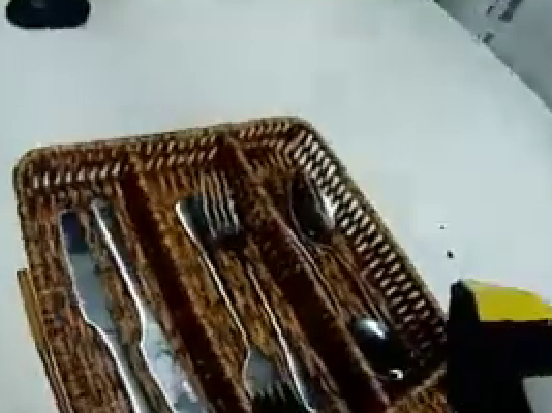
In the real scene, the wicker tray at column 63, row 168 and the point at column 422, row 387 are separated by 299 mm, point to point.
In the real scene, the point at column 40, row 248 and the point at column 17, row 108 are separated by 150 mm, point to point.
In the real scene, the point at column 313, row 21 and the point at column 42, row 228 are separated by 517 mm, point to point.
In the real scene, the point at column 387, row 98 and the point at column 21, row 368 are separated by 523 mm, point to point.
